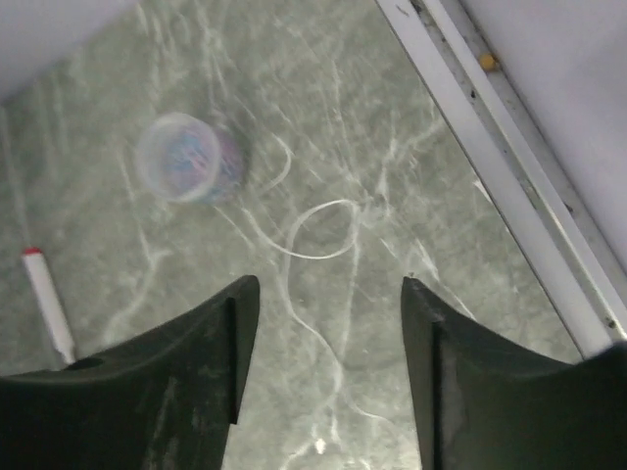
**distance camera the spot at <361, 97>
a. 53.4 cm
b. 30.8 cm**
b

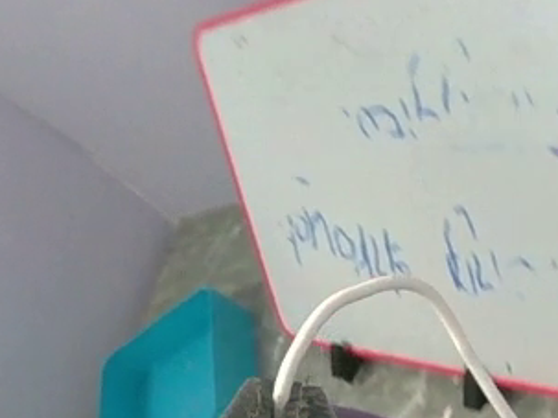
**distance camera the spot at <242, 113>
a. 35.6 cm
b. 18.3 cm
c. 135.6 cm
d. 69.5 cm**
d

